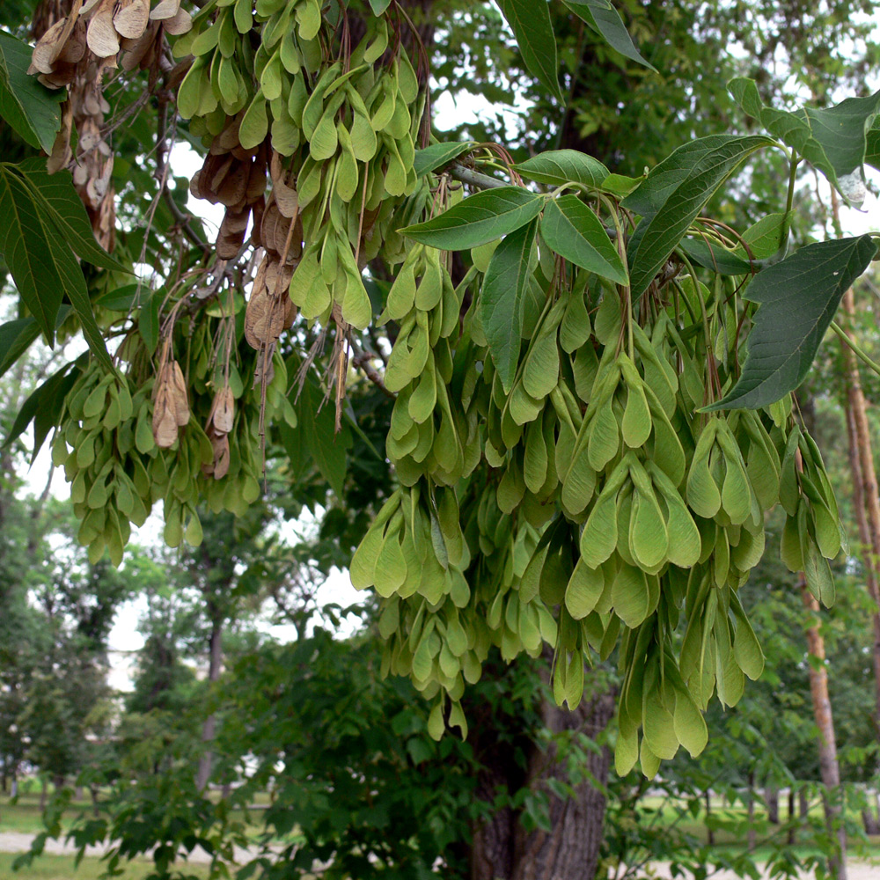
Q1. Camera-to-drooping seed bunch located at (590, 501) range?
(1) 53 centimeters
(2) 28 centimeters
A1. 1

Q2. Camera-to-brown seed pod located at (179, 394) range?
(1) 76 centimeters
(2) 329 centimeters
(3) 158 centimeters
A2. 1

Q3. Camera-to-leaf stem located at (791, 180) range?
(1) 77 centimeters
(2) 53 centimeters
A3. 2

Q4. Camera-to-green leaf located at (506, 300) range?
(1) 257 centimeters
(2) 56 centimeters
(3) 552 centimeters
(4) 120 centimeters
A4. 2

